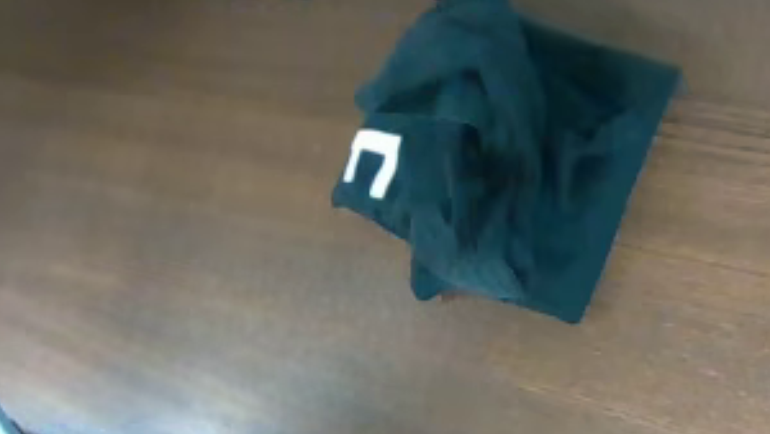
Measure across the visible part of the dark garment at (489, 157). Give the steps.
Physical span ≈ 20.5 cm
Edges: (435, 293), (543, 26)
Span in pixels = √((543 - 435)² + (293 - 26)²) = 288 px
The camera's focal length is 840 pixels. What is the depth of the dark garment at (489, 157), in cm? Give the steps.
Distance = focal length × physical span / span in pixels = 840 × 20.5 / 288 = 59.8 cm
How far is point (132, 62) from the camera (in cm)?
79.9
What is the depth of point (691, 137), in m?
0.539
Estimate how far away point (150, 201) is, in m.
0.720
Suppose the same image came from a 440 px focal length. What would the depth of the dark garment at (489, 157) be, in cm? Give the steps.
Distance = focal length × physical span / span in pixels = 440 × 20.5 / 288 = 31.3 cm
